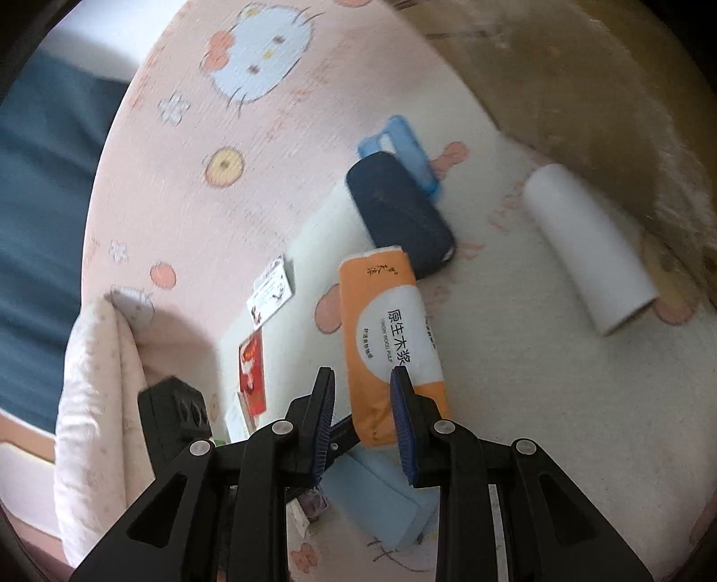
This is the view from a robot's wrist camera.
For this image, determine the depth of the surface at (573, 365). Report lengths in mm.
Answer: 116 mm
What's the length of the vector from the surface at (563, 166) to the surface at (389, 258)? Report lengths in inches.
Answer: 5 in
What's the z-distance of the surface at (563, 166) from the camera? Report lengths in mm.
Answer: 117 mm
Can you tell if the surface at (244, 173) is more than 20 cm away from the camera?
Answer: Yes
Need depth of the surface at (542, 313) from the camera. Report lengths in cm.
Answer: 14 cm
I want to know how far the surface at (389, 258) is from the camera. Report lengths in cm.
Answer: 15 cm
